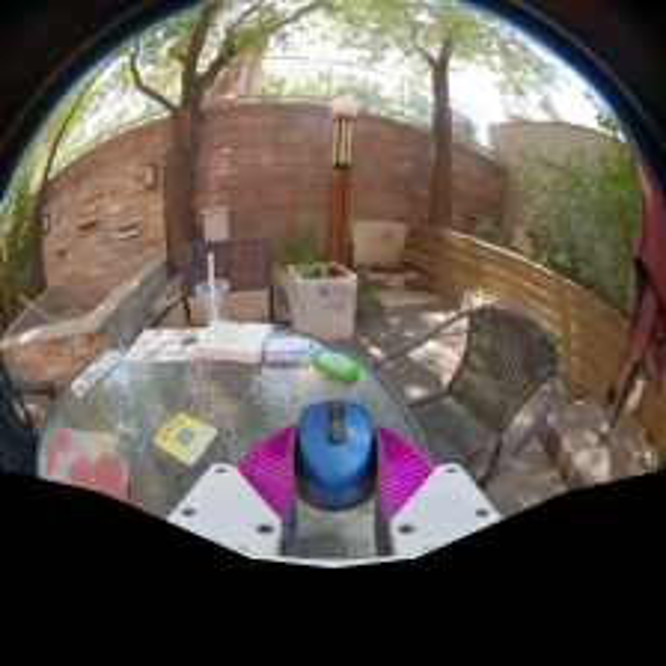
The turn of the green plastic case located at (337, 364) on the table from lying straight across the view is 16 degrees.
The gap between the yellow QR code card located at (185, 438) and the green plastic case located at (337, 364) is 9.2 inches.
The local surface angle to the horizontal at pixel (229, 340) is 2 degrees.
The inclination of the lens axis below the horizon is 30 degrees.
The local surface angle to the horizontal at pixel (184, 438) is 0 degrees.
